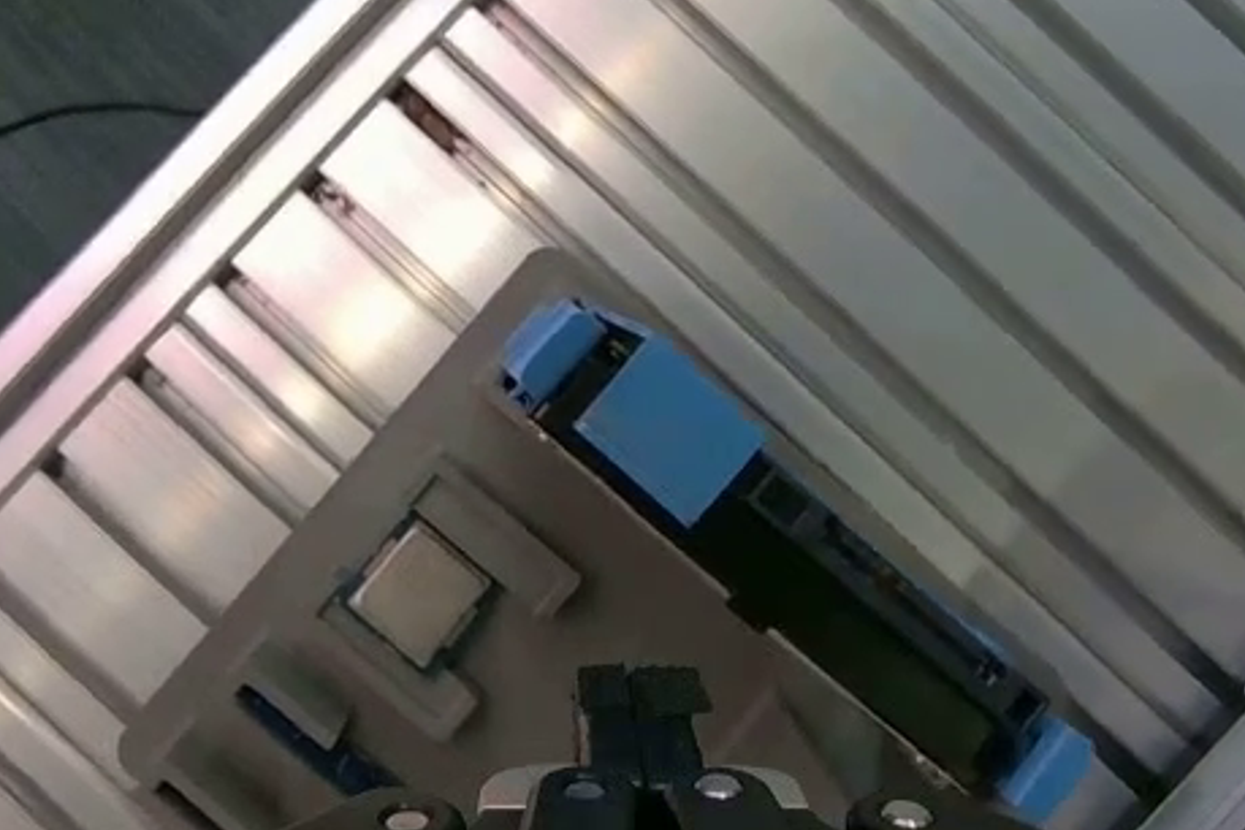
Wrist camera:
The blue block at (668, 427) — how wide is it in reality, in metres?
Approx. 0.026 m

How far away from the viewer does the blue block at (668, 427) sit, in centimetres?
Approx. 18.0 cm

